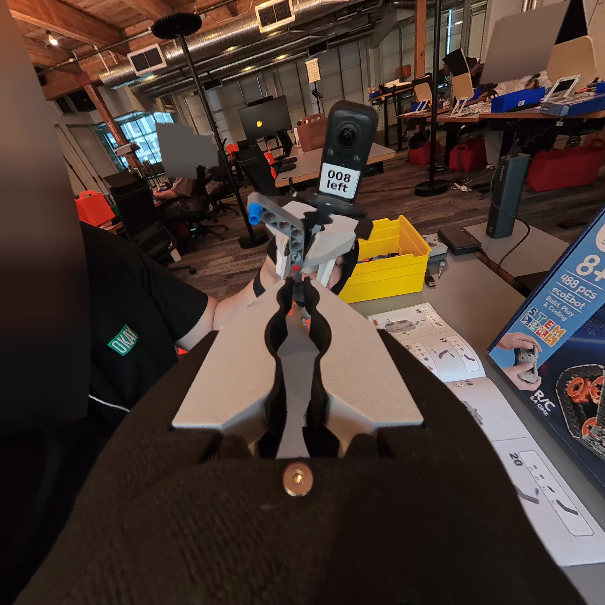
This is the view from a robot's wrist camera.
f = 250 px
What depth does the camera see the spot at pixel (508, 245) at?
23.7 inches
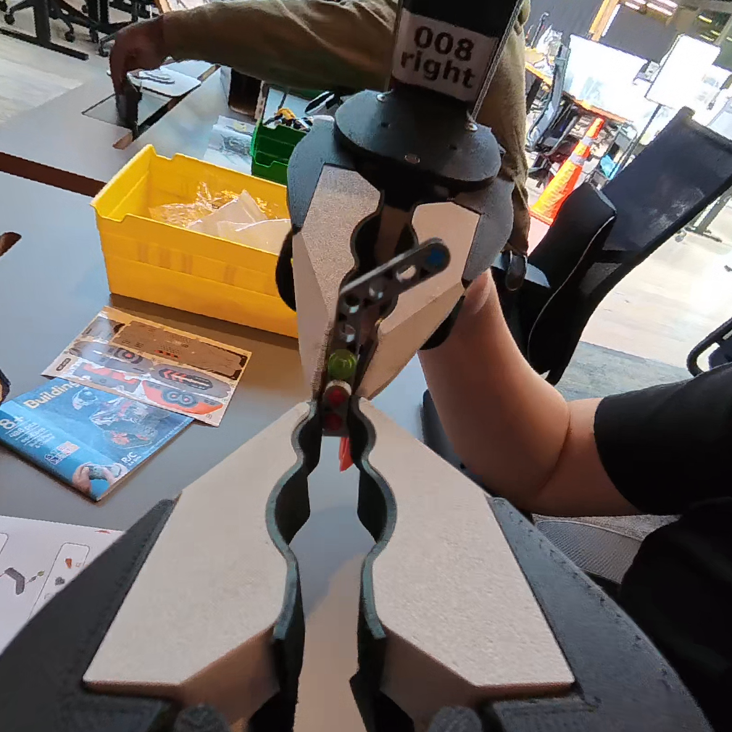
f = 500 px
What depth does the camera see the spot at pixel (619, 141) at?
156.6 inches
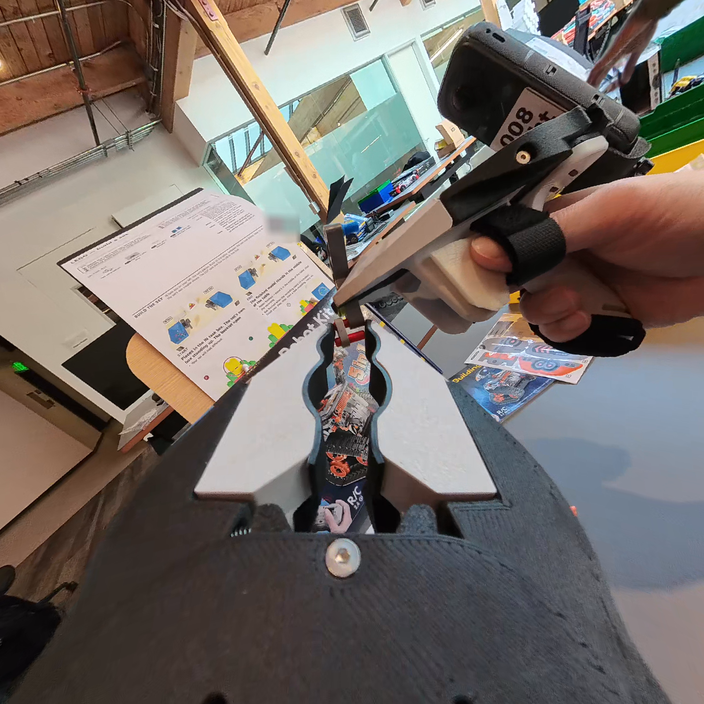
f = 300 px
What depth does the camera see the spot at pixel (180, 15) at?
96.1 inches
